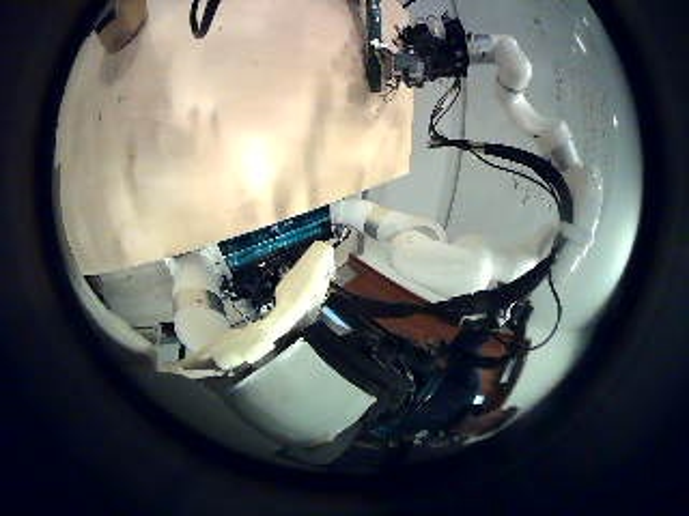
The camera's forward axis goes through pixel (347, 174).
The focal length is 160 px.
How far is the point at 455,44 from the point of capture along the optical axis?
0.253 m

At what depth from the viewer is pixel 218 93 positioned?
8.17 inches

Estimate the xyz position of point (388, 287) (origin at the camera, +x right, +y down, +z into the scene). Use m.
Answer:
(0.418, 1.132, 1.403)

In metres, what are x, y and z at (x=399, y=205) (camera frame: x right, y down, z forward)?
(0.449, 0.266, 1.350)

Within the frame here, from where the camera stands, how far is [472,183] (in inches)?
34.91

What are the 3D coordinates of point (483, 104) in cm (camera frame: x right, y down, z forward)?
(81.1, -41.8, 73.5)

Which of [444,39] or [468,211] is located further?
[468,211]

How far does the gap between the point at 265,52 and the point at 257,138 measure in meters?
0.168

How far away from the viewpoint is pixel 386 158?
0.587 m

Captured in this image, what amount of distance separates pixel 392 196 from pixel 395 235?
1063 millimetres

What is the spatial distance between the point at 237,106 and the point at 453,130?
1138 mm

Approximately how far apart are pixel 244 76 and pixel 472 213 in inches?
51.59

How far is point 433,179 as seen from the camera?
1097mm

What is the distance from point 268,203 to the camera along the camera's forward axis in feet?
1.034

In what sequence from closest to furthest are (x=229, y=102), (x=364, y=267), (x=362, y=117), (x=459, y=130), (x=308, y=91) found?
(x=229, y=102)
(x=308, y=91)
(x=362, y=117)
(x=459, y=130)
(x=364, y=267)

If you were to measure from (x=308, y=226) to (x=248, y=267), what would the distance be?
20.7cm

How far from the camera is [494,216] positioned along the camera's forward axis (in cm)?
80.0

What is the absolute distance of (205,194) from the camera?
22.6 centimetres

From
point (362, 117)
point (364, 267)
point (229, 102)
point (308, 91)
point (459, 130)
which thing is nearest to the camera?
point (229, 102)

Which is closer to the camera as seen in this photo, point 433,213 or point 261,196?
point 261,196

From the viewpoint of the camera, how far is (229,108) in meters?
0.227

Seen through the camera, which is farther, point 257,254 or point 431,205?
point 431,205

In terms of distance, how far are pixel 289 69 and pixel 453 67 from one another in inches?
14.58
